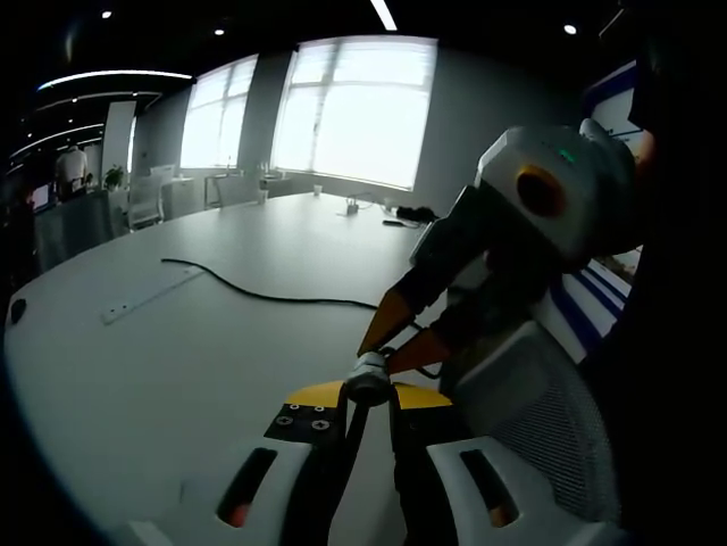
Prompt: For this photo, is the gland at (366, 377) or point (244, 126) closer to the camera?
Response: the gland at (366, 377)

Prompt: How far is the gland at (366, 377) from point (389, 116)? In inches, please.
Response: 108.7 inches

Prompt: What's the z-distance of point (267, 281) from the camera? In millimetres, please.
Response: 527 millimetres

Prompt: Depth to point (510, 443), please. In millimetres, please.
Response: 177 millimetres

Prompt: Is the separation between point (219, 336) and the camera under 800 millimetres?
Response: yes

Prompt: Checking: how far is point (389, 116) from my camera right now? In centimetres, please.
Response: 220.2 centimetres

